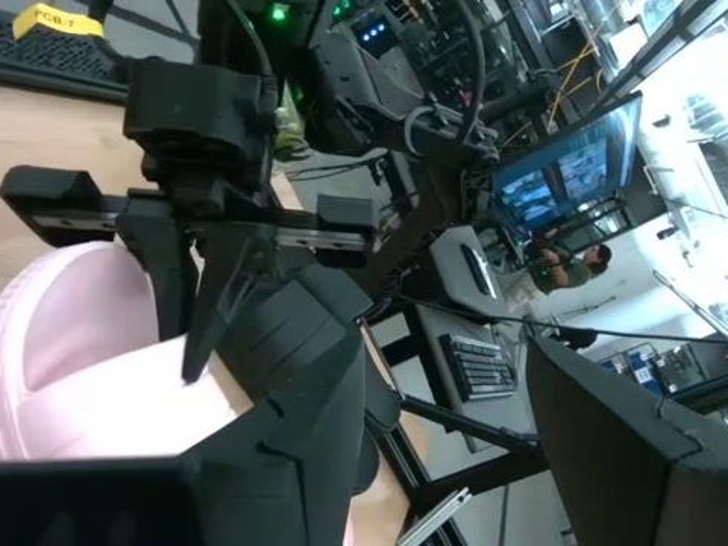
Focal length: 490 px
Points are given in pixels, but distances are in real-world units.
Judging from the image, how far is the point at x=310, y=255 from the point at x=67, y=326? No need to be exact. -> 121 mm
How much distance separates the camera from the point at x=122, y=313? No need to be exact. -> 259 mm
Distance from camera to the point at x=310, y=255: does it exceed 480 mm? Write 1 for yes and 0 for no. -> 0
